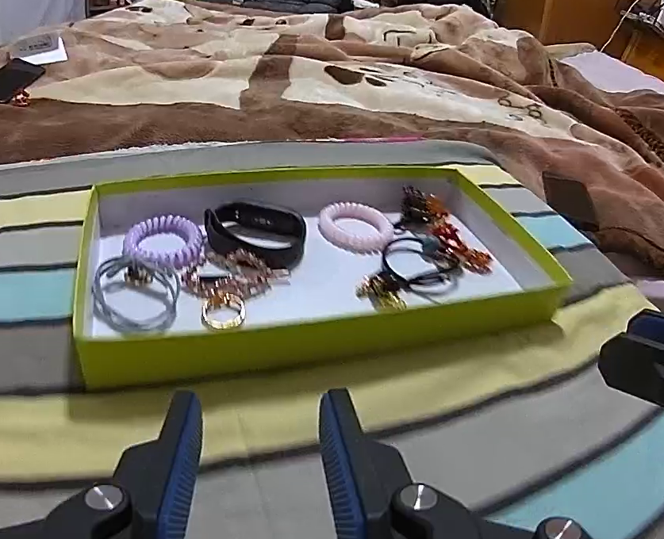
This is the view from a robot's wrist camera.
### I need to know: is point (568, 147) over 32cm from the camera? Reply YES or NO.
YES

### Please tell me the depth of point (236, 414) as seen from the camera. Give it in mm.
205mm

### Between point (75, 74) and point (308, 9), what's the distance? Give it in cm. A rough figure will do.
160cm

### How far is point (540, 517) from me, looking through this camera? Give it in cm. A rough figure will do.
18cm

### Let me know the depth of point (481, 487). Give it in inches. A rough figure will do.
8in

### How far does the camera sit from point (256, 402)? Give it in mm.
212mm

